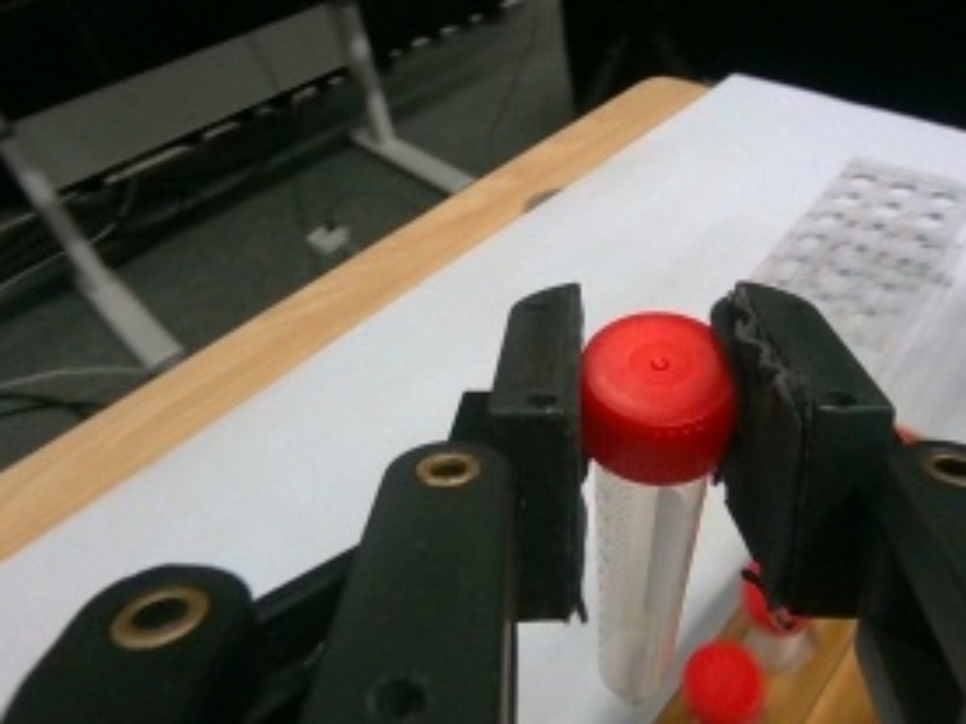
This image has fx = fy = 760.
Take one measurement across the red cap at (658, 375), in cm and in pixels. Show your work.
Physical span: about 2.3 cm
Edge pixels: (658, 313), (658, 484)
Span in pixels = 484 - 313 = 171 px
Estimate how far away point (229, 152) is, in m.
2.068
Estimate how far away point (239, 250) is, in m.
1.734
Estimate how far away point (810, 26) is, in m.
1.293
